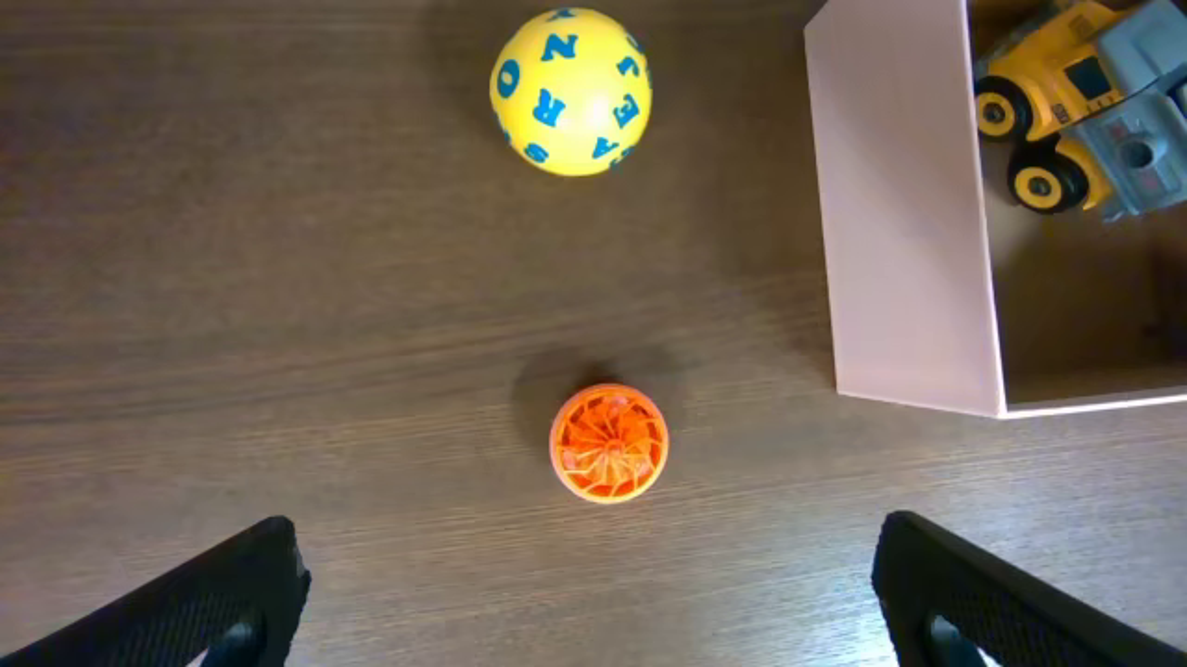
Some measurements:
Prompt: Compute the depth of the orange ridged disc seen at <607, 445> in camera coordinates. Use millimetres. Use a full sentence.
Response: In camera coordinates, the orange ridged disc seen at <607, 445> has a depth of 257 mm.

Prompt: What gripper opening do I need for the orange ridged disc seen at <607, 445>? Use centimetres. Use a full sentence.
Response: To grasp the orange ridged disc seen at <607, 445>, the gripper must open about 5.1 cm.

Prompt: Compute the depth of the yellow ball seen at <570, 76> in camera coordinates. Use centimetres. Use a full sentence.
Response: From where the picture was taken, the yellow ball seen at <570, 76> is about 22.3 cm away.

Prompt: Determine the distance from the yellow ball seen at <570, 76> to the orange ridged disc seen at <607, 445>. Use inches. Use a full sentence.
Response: Going straight from the yellow ball seen at <570, 76> to the orange ridged disc seen at <607, 445> covers 5.8 in.

